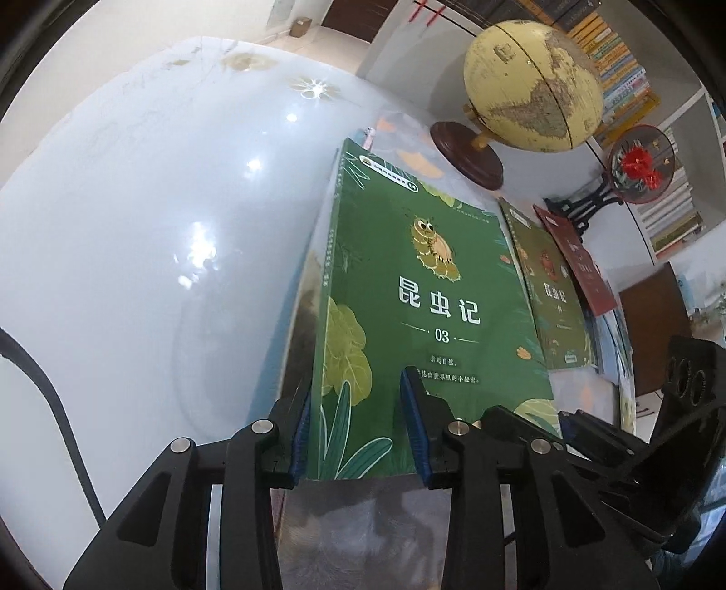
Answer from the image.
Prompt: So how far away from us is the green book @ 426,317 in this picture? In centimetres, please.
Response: I'd estimate 15.2 cm.

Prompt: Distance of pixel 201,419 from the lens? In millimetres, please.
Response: I'd say 111 mm.

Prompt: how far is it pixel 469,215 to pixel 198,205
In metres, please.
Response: About 0.215 m, straight-line.

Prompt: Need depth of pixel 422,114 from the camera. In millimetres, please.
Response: That's 357 mm.

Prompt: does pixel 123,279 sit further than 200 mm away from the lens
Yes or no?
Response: No

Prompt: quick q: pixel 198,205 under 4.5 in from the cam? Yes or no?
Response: No

